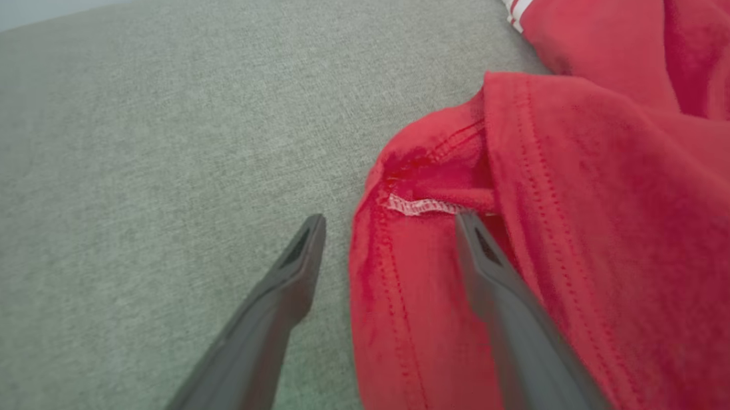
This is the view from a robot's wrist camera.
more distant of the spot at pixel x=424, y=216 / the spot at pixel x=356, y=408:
spot at pixel x=424, y=216
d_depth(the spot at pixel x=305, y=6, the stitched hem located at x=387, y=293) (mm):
105
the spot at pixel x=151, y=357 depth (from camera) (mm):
103
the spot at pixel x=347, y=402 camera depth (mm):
97
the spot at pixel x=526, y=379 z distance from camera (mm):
58
